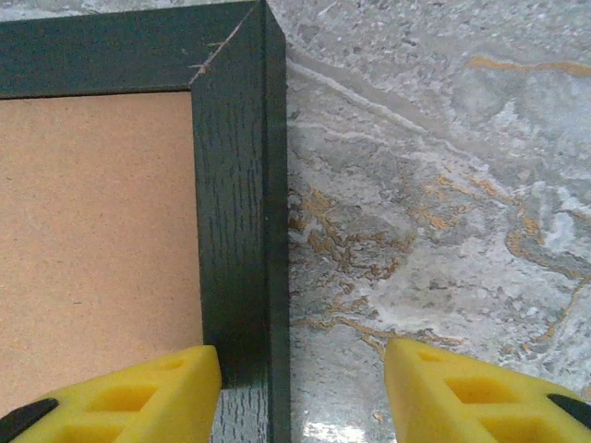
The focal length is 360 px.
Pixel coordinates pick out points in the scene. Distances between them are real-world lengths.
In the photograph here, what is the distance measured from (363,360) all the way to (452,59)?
3.60 inches

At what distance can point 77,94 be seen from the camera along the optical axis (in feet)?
0.31

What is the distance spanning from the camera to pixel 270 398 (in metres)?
0.10

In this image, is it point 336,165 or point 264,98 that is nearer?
point 264,98

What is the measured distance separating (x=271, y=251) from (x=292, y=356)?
4.4 centimetres

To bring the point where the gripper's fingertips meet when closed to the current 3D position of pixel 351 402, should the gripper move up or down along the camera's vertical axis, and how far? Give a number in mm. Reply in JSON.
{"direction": "down", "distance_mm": 23}

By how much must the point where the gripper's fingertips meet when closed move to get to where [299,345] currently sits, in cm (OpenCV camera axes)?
(0.0, 0.4, 2.3)

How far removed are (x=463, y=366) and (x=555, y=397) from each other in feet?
0.05

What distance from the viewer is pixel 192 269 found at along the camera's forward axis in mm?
101

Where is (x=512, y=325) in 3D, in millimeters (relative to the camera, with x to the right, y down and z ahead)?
(62, 30, 104)

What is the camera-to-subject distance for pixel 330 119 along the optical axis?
10.4cm

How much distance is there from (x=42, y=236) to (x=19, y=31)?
5.6 cm

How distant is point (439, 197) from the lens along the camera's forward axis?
0.10m

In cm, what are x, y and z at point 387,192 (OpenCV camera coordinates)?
(2.6, -0.9, 10.4)

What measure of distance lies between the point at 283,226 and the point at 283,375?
45mm

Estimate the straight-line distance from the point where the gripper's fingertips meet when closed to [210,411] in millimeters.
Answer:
25

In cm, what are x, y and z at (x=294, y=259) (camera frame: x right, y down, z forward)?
(-0.1, 1.2, 11.2)

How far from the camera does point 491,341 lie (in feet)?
0.35

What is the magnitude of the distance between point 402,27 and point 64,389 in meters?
0.12

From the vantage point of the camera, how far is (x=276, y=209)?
0.318ft

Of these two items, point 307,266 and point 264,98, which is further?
point 307,266

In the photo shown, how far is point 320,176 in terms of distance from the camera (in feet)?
0.35

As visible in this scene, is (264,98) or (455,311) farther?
(455,311)

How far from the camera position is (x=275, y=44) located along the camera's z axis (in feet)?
0.30

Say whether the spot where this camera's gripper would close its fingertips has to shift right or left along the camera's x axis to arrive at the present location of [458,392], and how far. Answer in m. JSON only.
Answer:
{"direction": "right", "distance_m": 0.031}
